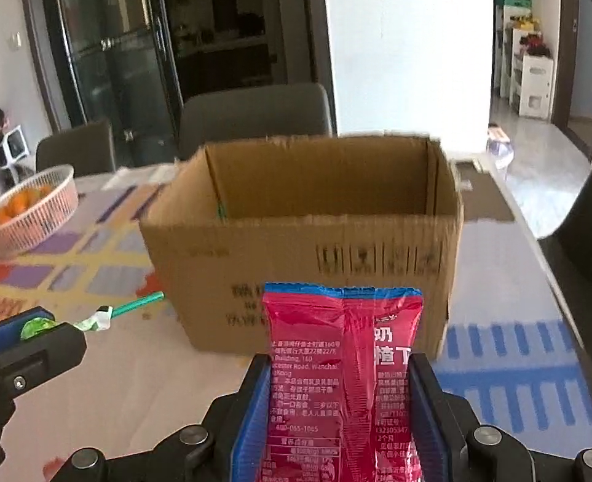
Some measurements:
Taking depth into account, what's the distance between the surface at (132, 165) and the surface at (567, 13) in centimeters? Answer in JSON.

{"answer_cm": 351}

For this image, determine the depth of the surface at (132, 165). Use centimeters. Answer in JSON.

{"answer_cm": 192}

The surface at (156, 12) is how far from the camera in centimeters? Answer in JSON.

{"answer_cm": 137}

